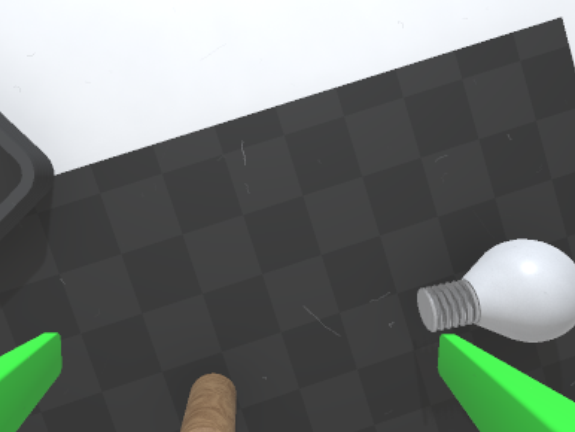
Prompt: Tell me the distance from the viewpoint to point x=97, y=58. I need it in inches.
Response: 10.5 inches.

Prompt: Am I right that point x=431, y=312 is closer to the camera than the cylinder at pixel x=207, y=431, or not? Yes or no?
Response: No.

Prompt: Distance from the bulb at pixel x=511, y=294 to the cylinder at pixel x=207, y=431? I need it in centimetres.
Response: 17.2 centimetres.

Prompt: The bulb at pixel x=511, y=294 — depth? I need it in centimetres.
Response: 24.8 centimetres.

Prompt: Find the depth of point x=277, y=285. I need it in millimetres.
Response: 287 millimetres.

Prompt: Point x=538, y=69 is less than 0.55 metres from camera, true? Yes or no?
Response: Yes.

